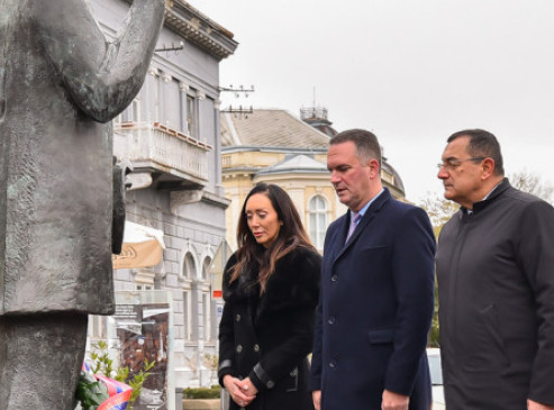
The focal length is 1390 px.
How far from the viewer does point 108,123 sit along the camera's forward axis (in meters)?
4.59

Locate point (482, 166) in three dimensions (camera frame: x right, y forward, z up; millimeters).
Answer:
(787, 5336, 146)

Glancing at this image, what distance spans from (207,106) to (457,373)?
1356 inches

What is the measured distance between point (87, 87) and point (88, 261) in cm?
55

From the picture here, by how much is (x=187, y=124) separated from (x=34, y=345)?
33.7m

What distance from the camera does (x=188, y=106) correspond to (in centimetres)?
3804

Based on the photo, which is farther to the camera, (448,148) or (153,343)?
(153,343)

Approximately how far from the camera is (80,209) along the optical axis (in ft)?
14.3

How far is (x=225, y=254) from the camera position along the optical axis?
13.6m

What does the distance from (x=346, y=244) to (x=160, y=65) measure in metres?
30.2

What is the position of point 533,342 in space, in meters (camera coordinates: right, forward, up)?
(0.93, 5.07, -0.50)

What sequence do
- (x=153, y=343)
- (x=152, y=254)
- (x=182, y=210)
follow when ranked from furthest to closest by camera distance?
1. (x=182, y=210)
2. (x=153, y=343)
3. (x=152, y=254)

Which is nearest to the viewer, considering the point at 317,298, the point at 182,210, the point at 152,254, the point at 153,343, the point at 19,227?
the point at 19,227

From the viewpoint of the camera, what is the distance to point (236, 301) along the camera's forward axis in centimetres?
622

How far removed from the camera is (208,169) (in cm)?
3790

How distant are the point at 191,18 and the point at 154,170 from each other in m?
6.29

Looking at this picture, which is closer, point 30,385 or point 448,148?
point 30,385

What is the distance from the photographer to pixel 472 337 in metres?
5.12

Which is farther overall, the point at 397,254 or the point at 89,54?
the point at 397,254

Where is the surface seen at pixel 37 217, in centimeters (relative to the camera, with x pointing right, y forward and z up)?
(-74, 430, -4)

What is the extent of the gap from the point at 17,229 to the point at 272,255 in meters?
2.04

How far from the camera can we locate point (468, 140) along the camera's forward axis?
17.6ft

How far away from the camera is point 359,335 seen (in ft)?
18.1
